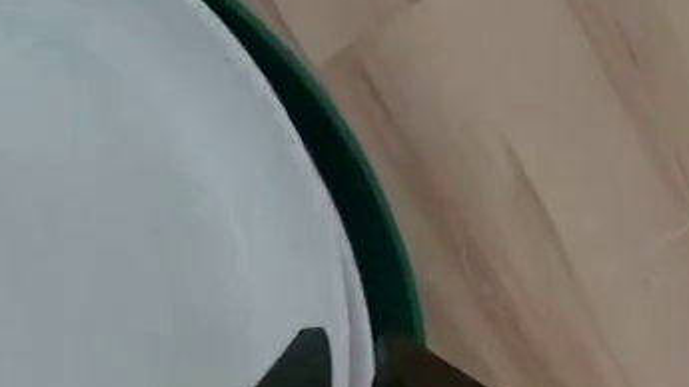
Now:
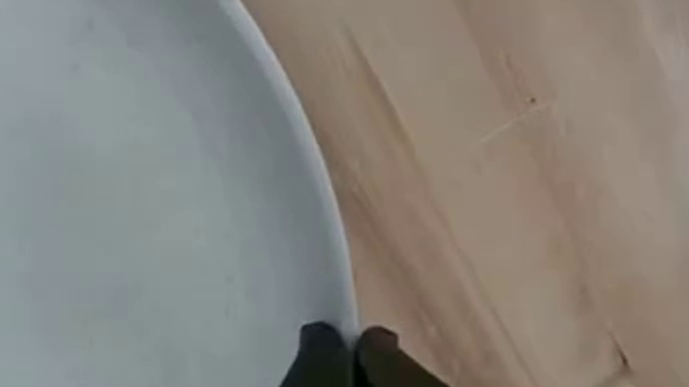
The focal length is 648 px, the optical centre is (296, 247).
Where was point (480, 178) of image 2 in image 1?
[645, 287]
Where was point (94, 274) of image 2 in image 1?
out of view
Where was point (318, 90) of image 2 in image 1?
[469, 197]
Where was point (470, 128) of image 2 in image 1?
[634, 234]
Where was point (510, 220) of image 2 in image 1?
[678, 333]
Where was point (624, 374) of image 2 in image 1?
out of view
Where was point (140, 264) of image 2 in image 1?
out of view
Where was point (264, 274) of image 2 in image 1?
out of view
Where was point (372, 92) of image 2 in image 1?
[527, 198]
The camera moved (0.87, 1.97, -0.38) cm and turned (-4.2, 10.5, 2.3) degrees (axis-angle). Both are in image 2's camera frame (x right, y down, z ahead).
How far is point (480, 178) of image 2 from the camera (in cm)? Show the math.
Match in image 1: (645, 287)
Lens distortion: small
Without the rotation = (645, 287) rotated by (4.2, -10.5, -2.3) degrees = (504, 227)
Parallax in y = 227 - 178 = 49 px
Pixels from centre = 227 - 247 = -20 px
Depth = (focal length * move down - pixels from centre * move ahead) / parallax = (648 * 1.97 - (-20) * (-0.38)) / 49 = (1276.56 - 7.6) / 49 = 1268.96 / 49 = 25.9 cm
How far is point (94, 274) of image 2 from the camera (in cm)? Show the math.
Match in image 1: out of view, so can't triangulate
Depth ≈ 13.6 cm
